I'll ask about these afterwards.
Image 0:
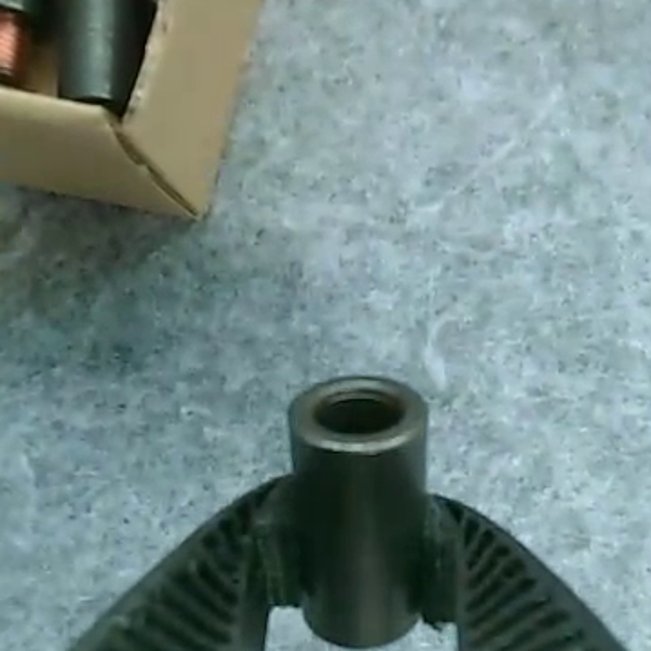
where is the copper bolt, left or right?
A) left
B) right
A
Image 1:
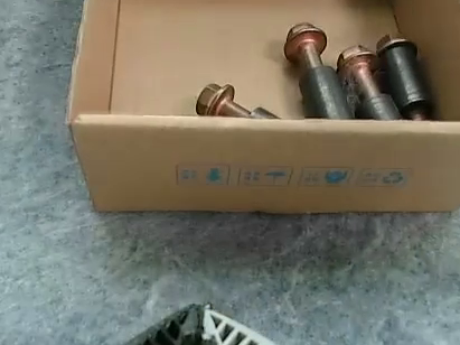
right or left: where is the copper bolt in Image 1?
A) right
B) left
A
